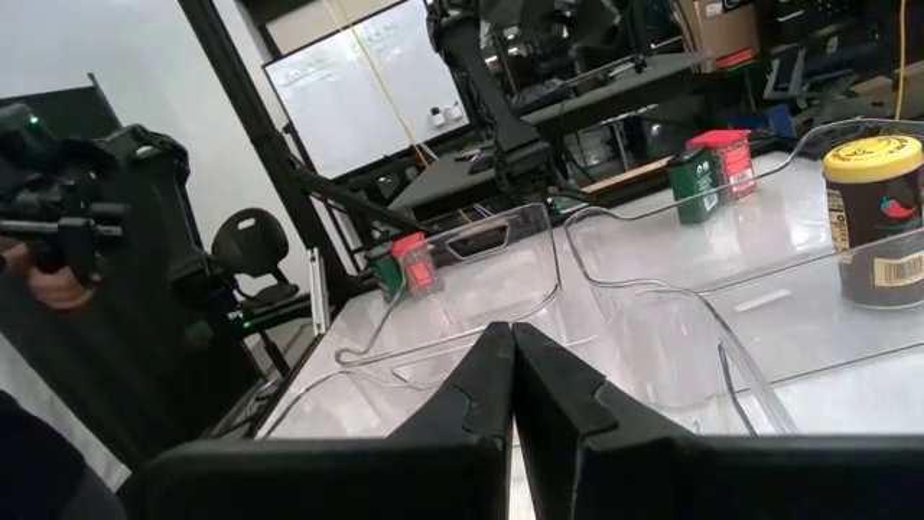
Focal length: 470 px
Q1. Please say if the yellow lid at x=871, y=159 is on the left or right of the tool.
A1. right

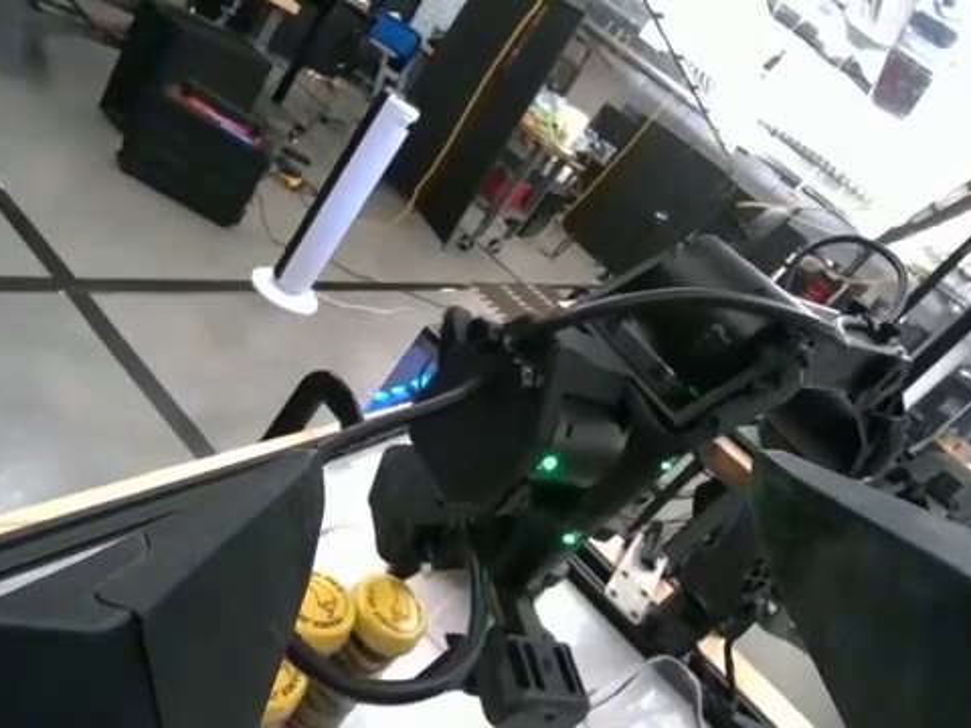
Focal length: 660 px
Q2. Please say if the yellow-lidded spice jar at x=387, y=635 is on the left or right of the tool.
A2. left

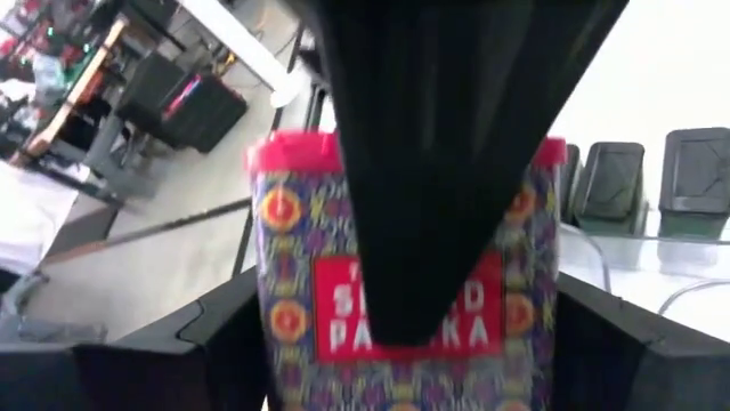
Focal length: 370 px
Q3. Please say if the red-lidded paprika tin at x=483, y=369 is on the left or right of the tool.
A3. right

